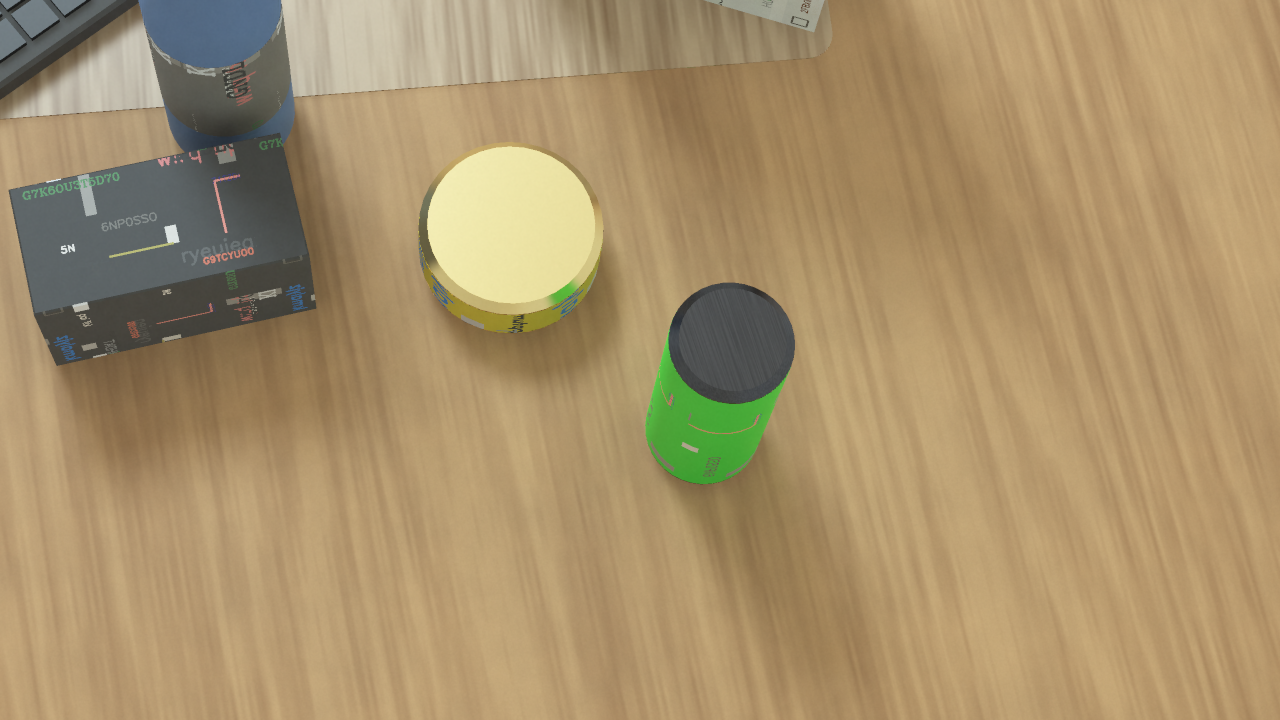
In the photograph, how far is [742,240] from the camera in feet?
4.043

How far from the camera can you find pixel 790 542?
118.8cm

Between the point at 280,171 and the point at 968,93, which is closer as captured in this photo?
the point at 280,171

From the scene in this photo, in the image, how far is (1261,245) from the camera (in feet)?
4.106

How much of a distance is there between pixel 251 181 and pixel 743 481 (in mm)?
262

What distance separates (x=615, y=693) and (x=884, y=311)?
22.4 centimetres

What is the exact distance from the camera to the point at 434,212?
118.8 centimetres

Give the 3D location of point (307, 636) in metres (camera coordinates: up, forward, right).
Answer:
(-0.123, 1.158, -0.148)

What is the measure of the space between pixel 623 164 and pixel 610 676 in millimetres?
248

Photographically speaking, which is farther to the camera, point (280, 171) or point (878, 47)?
point (878, 47)

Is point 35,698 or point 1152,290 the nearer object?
point 35,698

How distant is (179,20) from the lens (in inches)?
42.63

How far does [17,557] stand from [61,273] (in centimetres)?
13.3

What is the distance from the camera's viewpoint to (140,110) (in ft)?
4.036

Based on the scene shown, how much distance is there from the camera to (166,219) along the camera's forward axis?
1138 mm

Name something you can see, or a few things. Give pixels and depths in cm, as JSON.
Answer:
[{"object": "can", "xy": [510, 237], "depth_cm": 118.7}]

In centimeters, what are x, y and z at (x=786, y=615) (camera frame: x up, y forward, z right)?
(-11.6, 117.7, 6.6)

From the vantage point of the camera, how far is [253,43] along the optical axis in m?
1.108
